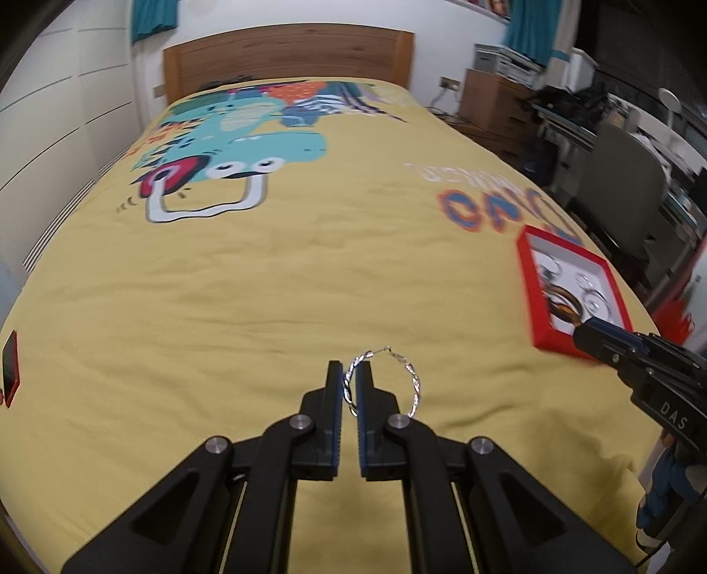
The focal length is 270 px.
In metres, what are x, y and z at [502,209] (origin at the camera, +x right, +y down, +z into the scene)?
(0.280, -0.163, 0.425)

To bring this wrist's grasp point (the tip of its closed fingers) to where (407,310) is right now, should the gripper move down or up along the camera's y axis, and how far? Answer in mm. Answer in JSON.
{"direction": "up", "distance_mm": 22}

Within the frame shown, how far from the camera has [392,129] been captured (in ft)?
2.389

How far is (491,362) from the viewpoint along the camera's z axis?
24.0cm

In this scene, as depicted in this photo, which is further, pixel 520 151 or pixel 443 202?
pixel 520 151

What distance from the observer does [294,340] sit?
247 mm

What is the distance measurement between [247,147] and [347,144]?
0.242 meters

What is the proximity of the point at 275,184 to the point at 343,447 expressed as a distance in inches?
15.87

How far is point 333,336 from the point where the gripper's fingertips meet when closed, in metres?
0.123

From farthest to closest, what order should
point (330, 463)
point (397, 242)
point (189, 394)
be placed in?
point (397, 242), point (189, 394), point (330, 463)

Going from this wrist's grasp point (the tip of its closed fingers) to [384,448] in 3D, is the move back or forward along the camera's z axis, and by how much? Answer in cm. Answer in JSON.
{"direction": "back", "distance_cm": 6.0}

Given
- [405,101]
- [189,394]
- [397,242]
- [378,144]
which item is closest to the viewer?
[189,394]

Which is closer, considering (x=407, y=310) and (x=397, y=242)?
(x=407, y=310)

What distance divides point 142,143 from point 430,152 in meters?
1.065

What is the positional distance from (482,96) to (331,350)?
6.263ft

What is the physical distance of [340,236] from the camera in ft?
1.114

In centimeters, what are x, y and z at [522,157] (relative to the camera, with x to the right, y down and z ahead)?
(120.6, -97.6, 142.7)

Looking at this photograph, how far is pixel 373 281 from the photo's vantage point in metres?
0.297

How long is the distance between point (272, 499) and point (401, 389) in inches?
7.37

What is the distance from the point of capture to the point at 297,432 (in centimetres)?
7.2

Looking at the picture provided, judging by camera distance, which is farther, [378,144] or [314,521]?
[378,144]

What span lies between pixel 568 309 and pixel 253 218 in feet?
1.504

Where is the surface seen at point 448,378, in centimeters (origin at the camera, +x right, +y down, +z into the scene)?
(9.0, 7.4, 22.9)

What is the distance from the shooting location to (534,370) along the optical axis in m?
0.237

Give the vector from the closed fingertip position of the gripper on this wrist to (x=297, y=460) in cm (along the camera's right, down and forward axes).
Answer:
(-1.5, 1.1, -6.5)

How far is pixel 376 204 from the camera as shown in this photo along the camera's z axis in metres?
0.392

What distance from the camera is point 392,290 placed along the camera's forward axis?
0.953 feet
